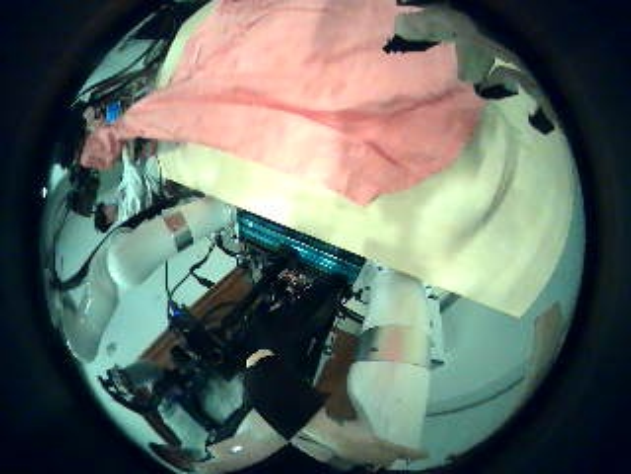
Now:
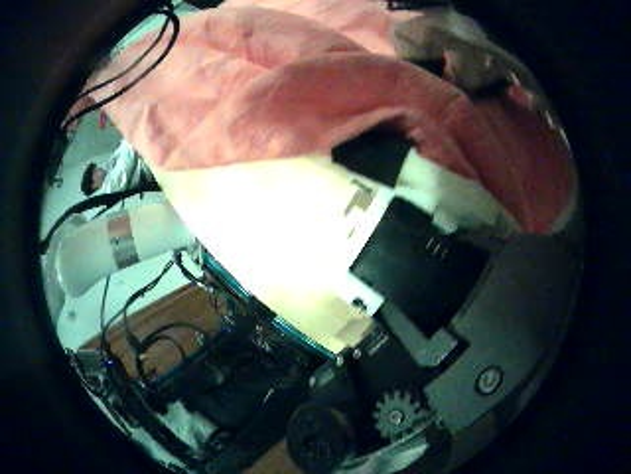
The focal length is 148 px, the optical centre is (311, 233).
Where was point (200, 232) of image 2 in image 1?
[243, 201]
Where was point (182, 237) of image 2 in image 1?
[221, 220]
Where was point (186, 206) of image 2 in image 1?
[228, 190]
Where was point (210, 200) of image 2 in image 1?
[249, 178]
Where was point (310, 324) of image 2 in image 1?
[317, 226]
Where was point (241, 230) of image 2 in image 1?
[272, 186]
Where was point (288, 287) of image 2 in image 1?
[302, 207]
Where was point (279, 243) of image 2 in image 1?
[292, 185]
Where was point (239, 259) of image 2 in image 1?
[273, 204]
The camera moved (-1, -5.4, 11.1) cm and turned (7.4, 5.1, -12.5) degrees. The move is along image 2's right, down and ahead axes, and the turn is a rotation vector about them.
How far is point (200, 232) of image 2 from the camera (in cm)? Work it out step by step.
In image 1: (243, 201)
Lens distortion: too large to triangulate
Depth by eye ≈ 14.6 cm
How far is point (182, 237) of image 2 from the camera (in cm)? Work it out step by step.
In image 1: (221, 220)
Lens distortion: too large to triangulate
Depth by eye ≈ 21.7 cm
